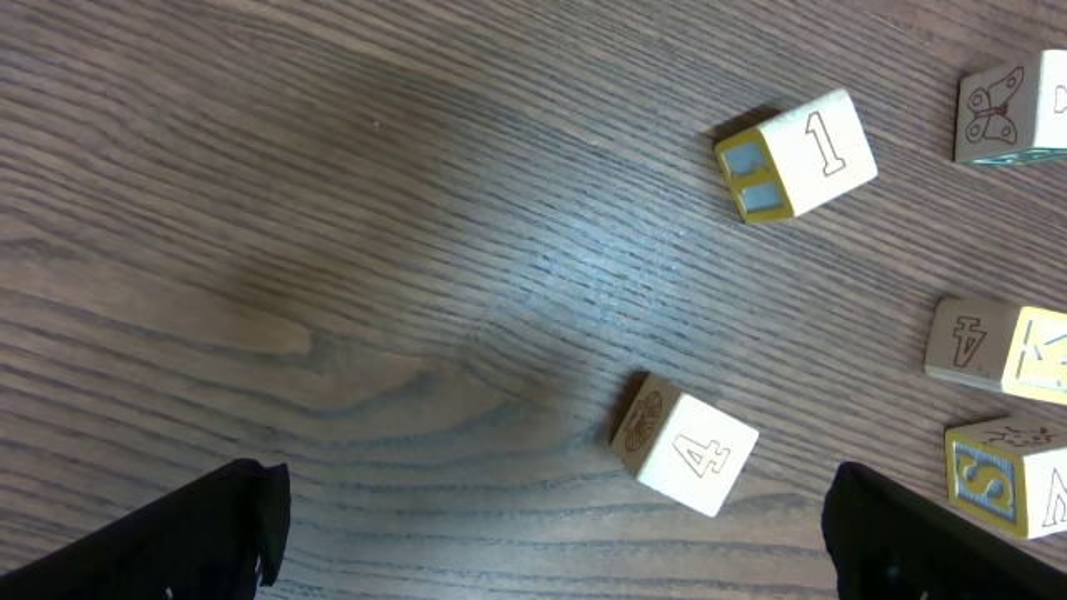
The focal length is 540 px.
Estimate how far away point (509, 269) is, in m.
0.182
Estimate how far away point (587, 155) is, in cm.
18.3
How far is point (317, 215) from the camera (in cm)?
17.2
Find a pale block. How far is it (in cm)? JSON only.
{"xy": [684, 444], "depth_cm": 16.2}
